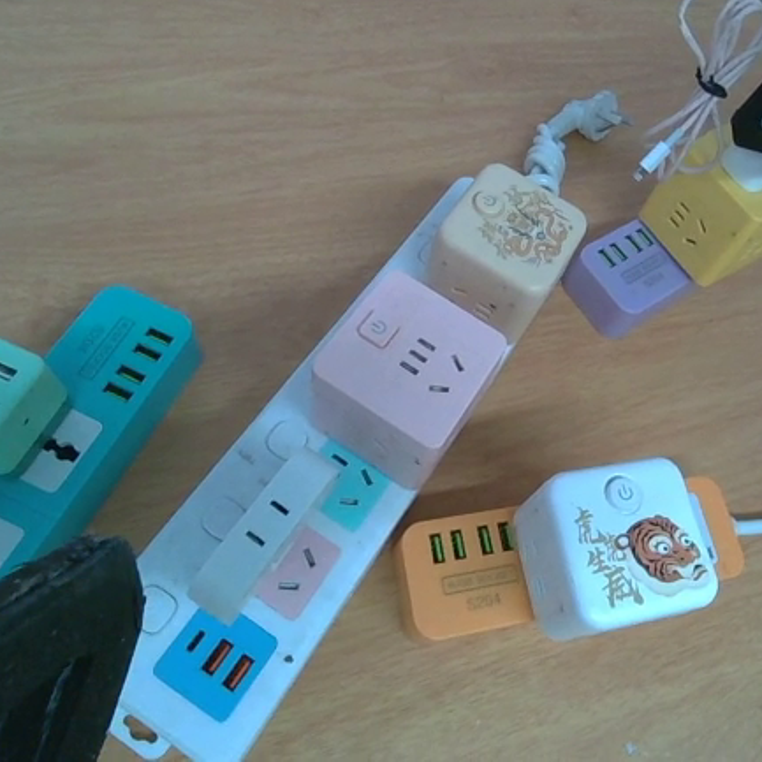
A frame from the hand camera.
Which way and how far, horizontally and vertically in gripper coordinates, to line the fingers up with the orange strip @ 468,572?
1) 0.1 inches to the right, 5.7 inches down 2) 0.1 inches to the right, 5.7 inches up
1)
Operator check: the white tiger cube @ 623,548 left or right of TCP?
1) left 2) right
2)
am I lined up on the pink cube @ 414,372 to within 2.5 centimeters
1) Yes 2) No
2)
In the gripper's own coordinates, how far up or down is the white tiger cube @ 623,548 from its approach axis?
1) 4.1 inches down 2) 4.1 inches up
1)
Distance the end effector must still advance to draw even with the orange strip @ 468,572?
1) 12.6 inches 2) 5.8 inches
2)
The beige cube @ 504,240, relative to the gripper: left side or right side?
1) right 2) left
1)
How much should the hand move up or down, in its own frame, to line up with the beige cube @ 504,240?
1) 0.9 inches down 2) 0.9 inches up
1)
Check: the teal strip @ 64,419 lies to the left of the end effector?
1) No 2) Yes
2)
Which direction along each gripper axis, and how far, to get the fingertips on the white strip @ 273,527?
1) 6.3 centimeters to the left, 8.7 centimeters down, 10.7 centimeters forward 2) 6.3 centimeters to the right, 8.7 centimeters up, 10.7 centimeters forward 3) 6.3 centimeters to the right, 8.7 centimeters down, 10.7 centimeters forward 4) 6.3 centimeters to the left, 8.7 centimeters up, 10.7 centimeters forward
1)
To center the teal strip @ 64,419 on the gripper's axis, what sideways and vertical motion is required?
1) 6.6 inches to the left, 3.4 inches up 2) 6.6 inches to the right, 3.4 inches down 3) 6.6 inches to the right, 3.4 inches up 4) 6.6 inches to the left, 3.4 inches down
4)
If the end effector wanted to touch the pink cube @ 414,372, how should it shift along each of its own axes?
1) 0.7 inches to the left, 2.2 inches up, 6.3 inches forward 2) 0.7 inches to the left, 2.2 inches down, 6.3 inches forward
2)
